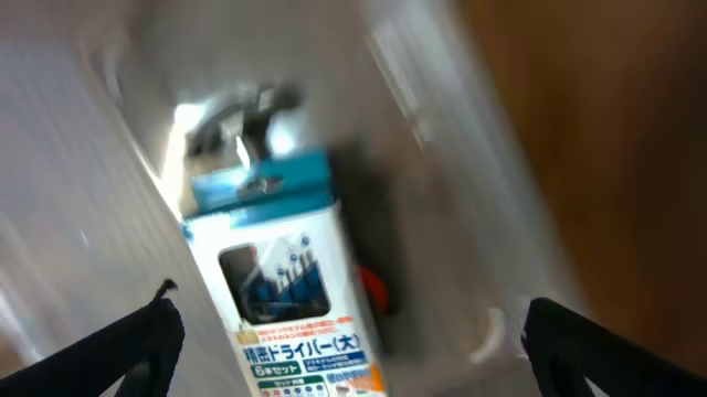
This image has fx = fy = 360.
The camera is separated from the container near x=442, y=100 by 8 in.
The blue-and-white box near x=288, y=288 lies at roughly 7 in from the camera.
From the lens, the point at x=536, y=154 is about 8 in away.
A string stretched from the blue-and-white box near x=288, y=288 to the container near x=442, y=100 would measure 5 in.
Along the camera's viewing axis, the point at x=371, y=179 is 8 in out.
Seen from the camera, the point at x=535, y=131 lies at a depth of 7 in.
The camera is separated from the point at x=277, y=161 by 7 in.
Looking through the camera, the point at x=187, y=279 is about 9 in away.
